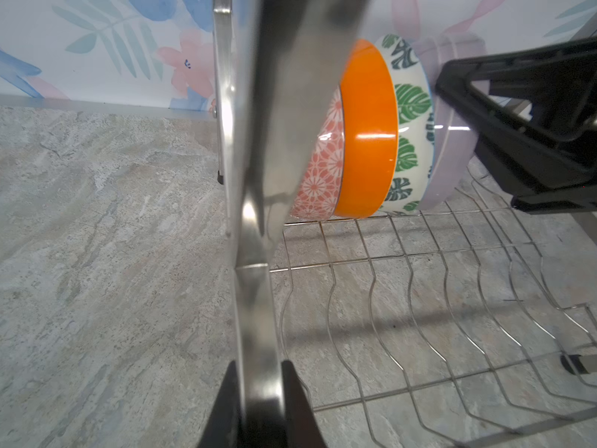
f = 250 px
Prompt: Report fingertip-to-orange bowl at pixel column 373, row 136 range.
A. 6.0 centimetres
B. 24.3 centimetres
C. 3.0 centimetres
D. 12.1 centimetres
Response: D

